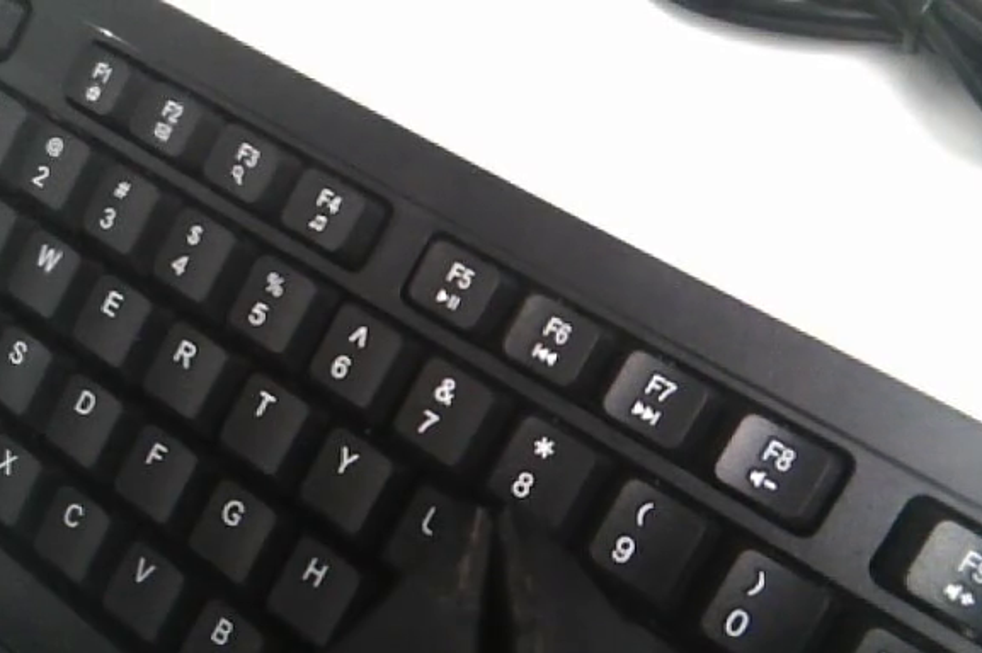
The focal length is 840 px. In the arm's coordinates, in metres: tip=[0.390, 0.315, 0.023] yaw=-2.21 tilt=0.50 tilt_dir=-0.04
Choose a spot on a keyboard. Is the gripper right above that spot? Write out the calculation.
Keyboard: at (257, 339)
Spot straight below the gripper: (518, 587)
Error right in the picture ≈ -0.049 m
Error up in the picture ≈ 0.039 m
Picture right, in the arm's axes = (cos(yaw), sin(yaw)) = (cos(-2.21), sin(-2.21)) = (-0.597, -0.803)
Picture up, in the arm's axes = (-sin(yaw), cos(yaw)) = (0.803, -0.597)
Move = error right × picture right + error up × picture up = -0.049 × (-0.597, -0.803) + 0.039 × (0.803, -0.597) = (0.061, 0.016) m
Target = tip + move = (0.390, 0.315) + (0.061, 0.016) = (0.451, 0.331) m
Length of the move = √(0.061² + 0.016²) = 0.063 m
Lined up (within 0.02 m)? 0.063 ≥ 0.02, so no
